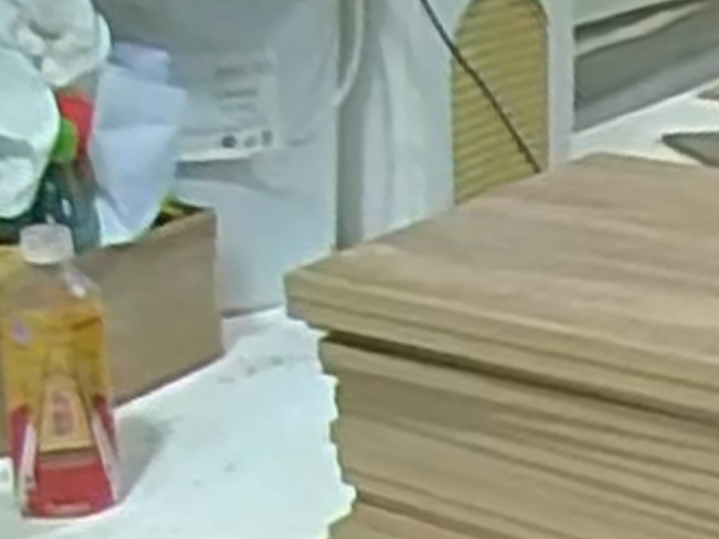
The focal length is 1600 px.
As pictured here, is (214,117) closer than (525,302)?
No

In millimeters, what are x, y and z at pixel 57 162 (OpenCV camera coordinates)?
(-204, -72, 1126)

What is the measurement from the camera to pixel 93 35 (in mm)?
1155

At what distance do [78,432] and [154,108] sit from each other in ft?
0.845

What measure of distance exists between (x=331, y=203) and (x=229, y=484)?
1.380 ft

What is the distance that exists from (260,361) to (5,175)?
0.286 m

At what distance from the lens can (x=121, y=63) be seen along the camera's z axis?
1.150 m

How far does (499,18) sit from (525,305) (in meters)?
0.875

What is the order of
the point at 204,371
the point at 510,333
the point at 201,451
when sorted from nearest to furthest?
the point at 510,333
the point at 201,451
the point at 204,371

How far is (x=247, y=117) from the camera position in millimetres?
1352

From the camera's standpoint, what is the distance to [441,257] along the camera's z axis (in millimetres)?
870

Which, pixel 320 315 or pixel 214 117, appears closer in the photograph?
pixel 320 315

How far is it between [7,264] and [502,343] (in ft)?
1.470

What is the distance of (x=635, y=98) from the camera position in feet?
9.181

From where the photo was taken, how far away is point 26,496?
1.044m

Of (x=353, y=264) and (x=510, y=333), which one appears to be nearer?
(x=510, y=333)

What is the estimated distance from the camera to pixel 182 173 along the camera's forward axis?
1345 millimetres

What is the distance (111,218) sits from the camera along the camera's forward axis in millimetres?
1184

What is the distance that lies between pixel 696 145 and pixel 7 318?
1610mm

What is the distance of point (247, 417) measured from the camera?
1222mm

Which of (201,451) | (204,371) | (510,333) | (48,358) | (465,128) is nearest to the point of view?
(510,333)

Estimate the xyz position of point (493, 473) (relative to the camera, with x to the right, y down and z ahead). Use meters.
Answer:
(0.070, 0.107, 0.839)

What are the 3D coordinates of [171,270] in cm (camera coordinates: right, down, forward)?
(-14.3, 0.2, 125.6)
